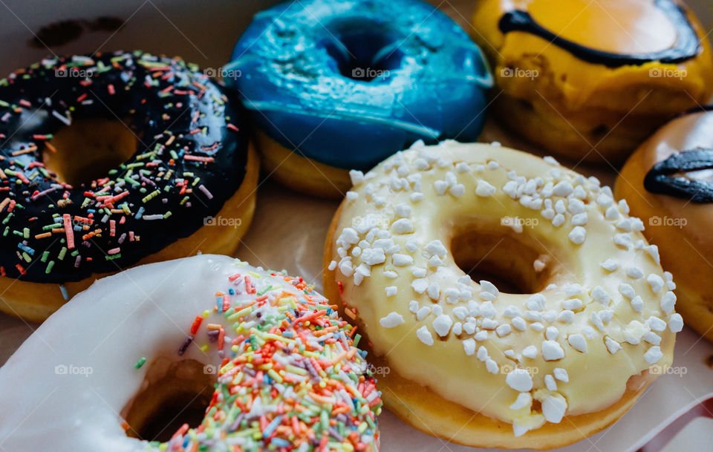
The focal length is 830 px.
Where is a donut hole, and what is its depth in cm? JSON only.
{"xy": [503, 257], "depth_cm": 23.4}
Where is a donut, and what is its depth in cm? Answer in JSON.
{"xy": [520, 307], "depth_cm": 20.4}
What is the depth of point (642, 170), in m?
0.242
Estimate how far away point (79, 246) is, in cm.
20.8
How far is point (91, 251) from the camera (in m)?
0.208
